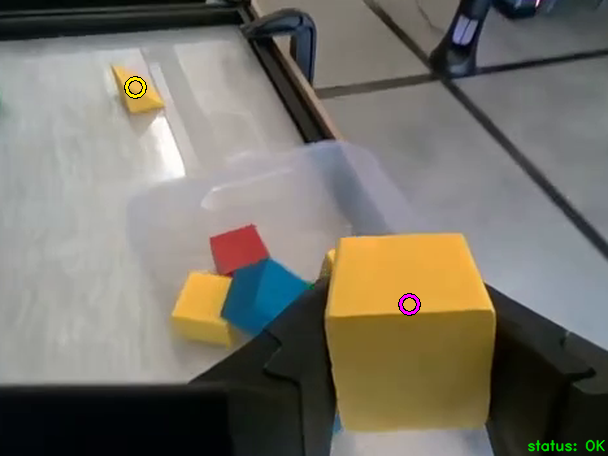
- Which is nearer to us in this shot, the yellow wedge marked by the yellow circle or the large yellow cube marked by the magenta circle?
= large yellow cube
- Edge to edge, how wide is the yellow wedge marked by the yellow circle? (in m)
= 0.026
